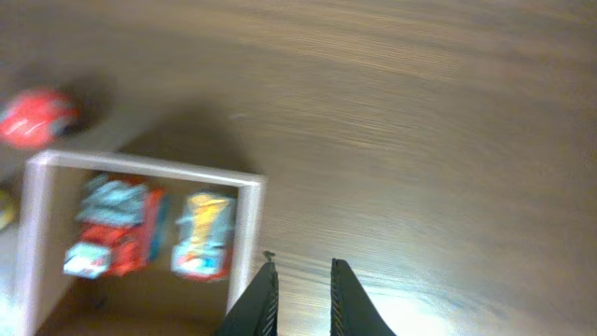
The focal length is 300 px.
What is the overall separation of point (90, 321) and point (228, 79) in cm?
31.3

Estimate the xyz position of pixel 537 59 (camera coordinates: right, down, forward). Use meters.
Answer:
(0.298, -0.133, 0.369)

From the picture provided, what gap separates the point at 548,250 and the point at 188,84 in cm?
49.0

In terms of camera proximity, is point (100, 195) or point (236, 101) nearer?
point (100, 195)

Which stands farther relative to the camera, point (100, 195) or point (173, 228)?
point (173, 228)

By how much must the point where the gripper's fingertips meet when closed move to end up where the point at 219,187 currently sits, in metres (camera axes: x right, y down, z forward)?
(-0.088, -0.012, 0.257)

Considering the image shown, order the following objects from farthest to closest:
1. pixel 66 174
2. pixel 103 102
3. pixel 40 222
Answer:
pixel 103 102 → pixel 66 174 → pixel 40 222

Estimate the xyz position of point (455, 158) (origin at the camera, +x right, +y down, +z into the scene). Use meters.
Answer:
(0.197, -0.011, 0.371)

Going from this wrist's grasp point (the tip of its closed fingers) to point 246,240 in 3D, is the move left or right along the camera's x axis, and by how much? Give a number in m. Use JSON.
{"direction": "left", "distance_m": 0.044}

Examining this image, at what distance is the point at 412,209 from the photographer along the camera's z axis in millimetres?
371

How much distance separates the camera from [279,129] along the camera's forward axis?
1.198ft

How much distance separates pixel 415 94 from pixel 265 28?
198 mm

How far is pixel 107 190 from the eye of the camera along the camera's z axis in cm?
29.6

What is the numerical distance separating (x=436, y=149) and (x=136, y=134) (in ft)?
1.192

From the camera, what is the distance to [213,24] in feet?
1.181

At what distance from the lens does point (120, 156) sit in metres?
0.362

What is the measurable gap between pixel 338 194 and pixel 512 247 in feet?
0.755

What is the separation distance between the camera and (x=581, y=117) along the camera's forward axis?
373 millimetres

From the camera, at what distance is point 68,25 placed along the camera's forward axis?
35.6 centimetres

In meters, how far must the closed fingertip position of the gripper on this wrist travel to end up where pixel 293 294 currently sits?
0.301

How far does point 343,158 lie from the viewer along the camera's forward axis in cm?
36.8

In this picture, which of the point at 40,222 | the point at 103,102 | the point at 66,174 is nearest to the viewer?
the point at 40,222

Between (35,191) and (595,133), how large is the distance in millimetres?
616

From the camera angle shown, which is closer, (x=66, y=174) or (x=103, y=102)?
(x=66, y=174)

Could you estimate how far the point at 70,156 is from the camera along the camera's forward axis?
0.861ft

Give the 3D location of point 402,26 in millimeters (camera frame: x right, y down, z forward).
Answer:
(129, -170, 365)

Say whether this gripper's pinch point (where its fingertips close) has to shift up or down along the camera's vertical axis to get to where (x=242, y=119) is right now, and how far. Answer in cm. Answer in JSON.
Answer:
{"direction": "up", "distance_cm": 9.1}
